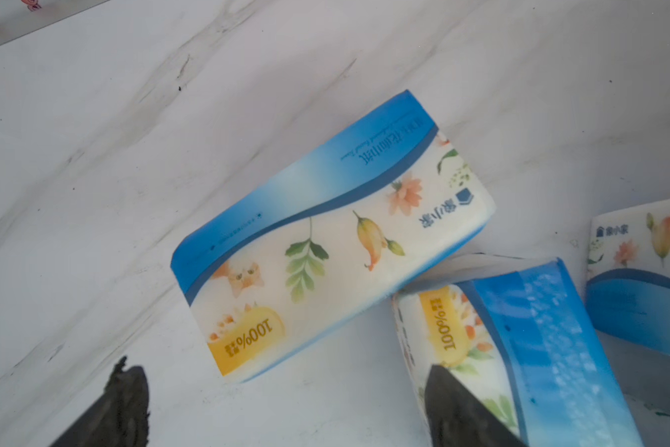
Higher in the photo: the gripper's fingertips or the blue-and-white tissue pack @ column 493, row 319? the blue-and-white tissue pack @ column 493, row 319
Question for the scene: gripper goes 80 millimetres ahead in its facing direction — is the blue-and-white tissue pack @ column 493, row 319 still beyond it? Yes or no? no
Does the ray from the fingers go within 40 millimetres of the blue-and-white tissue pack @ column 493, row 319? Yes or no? no
